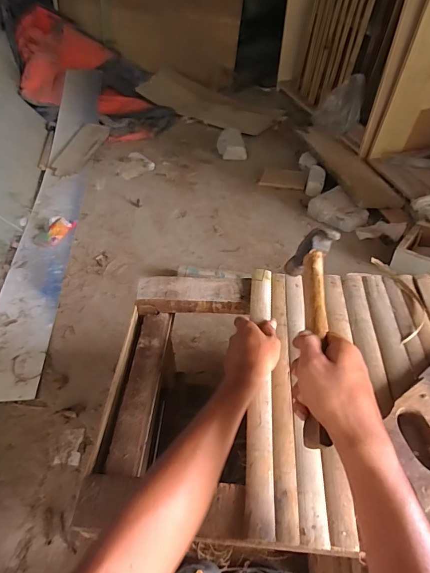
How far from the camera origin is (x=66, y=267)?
52.20 inches

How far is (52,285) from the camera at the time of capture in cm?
125.4

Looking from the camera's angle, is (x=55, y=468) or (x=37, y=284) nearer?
(x=55, y=468)

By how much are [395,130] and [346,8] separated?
1.862ft

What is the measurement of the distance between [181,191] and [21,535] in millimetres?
1380

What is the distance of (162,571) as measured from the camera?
27.1cm

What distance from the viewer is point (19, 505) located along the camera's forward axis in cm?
74.9

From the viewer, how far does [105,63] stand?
227.6 centimetres

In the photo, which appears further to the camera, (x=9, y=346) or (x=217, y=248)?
(x=217, y=248)

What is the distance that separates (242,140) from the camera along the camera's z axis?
1.818 meters

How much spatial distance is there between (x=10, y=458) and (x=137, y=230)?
0.967m

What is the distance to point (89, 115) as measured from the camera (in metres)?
2.023

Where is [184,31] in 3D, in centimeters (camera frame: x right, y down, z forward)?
(-19.1, -145.4, 231.6)

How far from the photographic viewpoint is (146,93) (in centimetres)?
226.2

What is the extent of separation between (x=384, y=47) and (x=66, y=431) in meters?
1.831

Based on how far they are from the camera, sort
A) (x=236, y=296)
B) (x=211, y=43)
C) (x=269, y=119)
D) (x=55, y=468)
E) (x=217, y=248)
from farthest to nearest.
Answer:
(x=211, y=43)
(x=269, y=119)
(x=217, y=248)
(x=55, y=468)
(x=236, y=296)

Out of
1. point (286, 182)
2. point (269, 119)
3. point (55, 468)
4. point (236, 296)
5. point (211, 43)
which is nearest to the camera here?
point (236, 296)

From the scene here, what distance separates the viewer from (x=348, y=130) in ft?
5.720

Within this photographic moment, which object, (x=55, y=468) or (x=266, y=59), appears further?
(x=266, y=59)

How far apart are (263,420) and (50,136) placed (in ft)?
6.861

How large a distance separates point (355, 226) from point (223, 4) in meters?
1.644

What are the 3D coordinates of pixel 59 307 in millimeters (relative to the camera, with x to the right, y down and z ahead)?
(-536, 81, 1176)

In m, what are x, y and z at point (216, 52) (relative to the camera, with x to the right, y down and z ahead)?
(-0.004, -1.335, 2.314)
